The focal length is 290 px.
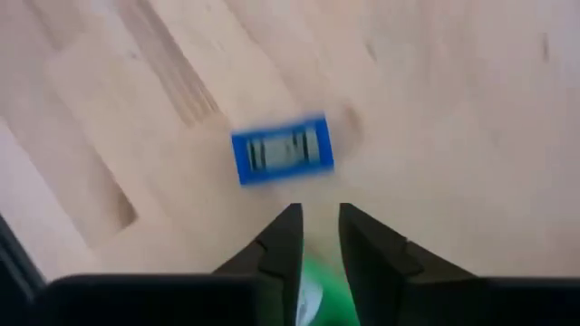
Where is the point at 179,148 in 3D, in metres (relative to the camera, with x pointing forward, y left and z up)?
(0.207, 0.079, 0.011)

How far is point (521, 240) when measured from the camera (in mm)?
197

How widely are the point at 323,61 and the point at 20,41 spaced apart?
216mm

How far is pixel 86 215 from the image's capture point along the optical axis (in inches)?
8.42

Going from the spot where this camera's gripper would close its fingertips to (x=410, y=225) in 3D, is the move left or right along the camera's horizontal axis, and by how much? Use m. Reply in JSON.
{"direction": "right", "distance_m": 0.071}

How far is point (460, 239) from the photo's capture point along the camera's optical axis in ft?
0.654

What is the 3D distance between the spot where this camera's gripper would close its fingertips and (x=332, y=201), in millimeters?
96

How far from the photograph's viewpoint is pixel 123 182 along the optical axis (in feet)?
0.691

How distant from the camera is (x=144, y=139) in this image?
0.207m

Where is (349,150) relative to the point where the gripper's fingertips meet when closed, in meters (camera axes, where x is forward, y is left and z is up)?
(0.091, -0.029, 0.028)

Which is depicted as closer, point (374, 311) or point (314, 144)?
point (374, 311)

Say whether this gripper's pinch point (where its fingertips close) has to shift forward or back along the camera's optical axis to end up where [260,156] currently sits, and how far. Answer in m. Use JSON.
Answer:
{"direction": "forward", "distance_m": 0.082}

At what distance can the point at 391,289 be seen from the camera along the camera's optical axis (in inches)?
2.46

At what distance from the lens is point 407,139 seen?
197mm

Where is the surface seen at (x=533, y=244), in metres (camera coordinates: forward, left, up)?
(0.197, -0.164, -0.054)

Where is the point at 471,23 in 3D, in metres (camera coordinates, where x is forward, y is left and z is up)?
(0.190, -0.118, 0.092)

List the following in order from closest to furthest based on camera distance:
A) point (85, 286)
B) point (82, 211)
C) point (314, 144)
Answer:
point (85, 286) → point (314, 144) → point (82, 211)

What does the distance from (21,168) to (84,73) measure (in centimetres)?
8.6

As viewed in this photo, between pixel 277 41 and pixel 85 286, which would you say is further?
pixel 277 41

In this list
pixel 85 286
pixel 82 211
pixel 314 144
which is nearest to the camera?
pixel 85 286

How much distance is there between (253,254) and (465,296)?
4.2 centimetres

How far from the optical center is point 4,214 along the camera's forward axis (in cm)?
21.8

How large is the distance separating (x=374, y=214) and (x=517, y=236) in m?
0.098

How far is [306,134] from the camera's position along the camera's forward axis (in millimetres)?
188

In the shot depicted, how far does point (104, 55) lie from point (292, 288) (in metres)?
0.216

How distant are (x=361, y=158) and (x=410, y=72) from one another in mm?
65
